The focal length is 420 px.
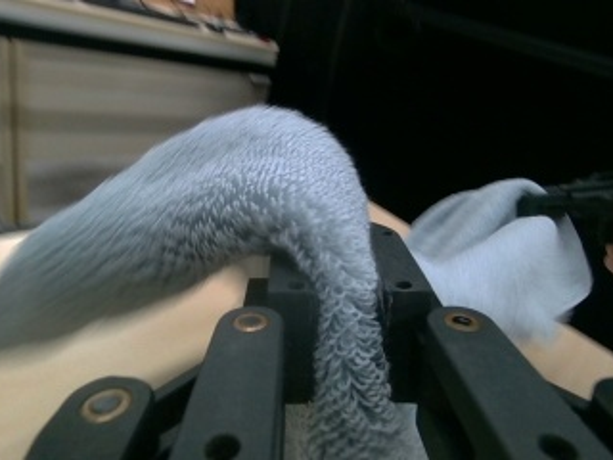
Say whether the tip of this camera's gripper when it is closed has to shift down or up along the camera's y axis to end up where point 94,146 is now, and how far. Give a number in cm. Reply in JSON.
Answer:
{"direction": "up", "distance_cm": 31.6}

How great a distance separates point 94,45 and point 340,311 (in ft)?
3.620

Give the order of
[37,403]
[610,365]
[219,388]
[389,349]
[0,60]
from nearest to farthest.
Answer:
1. [219,388]
2. [389,349]
3. [37,403]
4. [610,365]
5. [0,60]

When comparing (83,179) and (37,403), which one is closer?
(37,403)

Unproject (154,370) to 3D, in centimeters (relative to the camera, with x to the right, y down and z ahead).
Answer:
(-12.4, 11.4, 33.2)

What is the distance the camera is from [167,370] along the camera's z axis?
13.24 inches

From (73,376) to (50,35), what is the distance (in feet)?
2.876

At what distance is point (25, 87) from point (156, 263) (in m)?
1.466

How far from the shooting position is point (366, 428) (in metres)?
0.081

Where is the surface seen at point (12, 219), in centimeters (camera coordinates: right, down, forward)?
(-100.9, -3.6, 138.4)

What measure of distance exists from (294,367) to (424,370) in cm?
2.4

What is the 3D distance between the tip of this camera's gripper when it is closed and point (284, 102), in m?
1.461

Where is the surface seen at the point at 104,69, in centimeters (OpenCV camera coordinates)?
(-69.1, -54.6, 139.1)

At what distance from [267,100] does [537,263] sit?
137.2cm

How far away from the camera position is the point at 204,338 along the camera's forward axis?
0.378 meters

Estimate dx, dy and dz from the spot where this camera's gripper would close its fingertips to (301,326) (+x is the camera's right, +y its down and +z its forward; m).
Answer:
(-0.007, 0.011, -0.035)

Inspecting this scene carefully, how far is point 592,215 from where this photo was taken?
0.369m

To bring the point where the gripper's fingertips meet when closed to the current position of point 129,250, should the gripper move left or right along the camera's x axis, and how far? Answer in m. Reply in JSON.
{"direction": "left", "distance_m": 0.047}

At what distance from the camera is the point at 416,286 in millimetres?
80

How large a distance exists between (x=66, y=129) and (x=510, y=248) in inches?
59.51

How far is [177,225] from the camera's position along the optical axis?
0.094 meters

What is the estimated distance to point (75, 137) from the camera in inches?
56.36

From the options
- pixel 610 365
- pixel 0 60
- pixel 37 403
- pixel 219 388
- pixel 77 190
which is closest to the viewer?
pixel 219 388

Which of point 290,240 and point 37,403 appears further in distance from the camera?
point 37,403

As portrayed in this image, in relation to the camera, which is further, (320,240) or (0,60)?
(0,60)

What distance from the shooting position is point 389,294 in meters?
0.079

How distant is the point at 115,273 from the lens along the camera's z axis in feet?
0.317
